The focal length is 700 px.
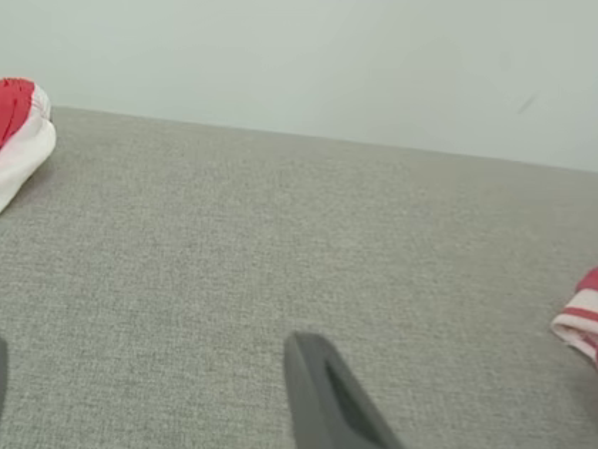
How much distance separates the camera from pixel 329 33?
638 millimetres

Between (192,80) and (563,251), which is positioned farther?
(192,80)

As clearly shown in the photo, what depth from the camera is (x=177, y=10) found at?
0.61 meters

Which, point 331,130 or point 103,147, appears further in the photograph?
point 331,130

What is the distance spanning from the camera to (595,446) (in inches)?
10.05

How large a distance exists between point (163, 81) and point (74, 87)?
0.08 metres

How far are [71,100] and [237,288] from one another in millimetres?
407

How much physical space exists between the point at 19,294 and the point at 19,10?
1.358 feet

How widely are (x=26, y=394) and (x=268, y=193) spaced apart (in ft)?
0.62

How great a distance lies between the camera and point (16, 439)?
199mm

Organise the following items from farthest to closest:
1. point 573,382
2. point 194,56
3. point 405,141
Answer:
point 405,141
point 194,56
point 573,382

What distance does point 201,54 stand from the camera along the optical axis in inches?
24.76

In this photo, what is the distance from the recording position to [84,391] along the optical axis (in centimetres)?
22.2

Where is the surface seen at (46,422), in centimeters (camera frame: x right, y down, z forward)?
(-8.1, 6.3, 20.7)

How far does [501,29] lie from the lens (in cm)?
65.7

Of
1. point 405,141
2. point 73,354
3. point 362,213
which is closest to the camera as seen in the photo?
point 73,354

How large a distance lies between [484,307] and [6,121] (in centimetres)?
23.1

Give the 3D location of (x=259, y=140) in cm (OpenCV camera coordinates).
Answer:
(-2.7, -5.3, 46.1)

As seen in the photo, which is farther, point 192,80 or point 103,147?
point 192,80

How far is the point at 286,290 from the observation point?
29.4 centimetres

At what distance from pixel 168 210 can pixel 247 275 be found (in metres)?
0.06

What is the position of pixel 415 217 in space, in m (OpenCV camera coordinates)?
(0.056, -0.003, 0.380)

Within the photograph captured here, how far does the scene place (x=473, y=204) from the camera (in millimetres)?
413
